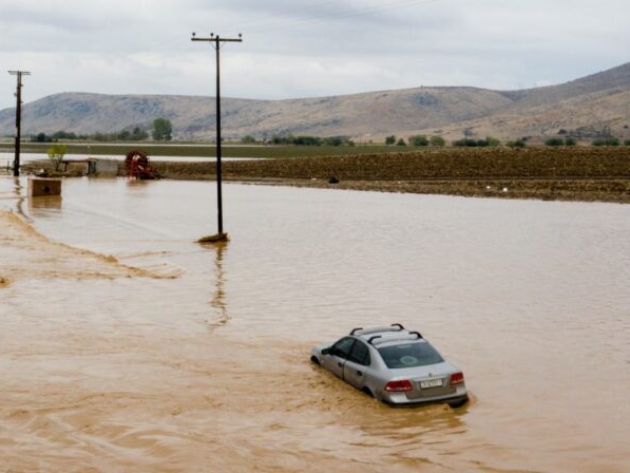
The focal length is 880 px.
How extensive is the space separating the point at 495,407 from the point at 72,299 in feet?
48.7

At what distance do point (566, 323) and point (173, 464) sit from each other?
14932 mm

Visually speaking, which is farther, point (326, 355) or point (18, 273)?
point (18, 273)

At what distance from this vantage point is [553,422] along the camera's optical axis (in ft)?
55.5

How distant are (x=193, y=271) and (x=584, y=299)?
47.3 feet

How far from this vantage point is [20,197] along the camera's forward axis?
66649mm

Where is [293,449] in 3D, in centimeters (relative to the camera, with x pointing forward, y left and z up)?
(1515, 36, -366)

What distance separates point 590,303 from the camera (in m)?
28.7

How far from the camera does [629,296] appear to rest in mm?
30143

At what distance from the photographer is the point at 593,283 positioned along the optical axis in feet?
107

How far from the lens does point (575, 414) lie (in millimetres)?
17444

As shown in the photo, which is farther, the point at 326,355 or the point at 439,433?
the point at 326,355

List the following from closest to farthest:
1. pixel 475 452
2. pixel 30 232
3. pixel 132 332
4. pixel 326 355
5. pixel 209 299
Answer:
1. pixel 475 452
2. pixel 326 355
3. pixel 132 332
4. pixel 209 299
5. pixel 30 232

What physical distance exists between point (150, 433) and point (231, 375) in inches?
161

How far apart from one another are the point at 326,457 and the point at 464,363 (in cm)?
712

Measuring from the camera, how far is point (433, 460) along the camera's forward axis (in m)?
14.8

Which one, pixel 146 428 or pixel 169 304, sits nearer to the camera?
pixel 146 428

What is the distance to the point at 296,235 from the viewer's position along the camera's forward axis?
46.6 meters

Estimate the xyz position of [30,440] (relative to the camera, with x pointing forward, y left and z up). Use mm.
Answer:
(15130, 4919, -3526)

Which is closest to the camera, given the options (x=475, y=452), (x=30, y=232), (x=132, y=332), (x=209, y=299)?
(x=475, y=452)

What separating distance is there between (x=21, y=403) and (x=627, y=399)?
12.3 metres

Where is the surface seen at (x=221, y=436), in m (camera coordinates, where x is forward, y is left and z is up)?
(15.59, 1.67, -3.55)

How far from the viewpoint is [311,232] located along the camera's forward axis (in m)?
48.0
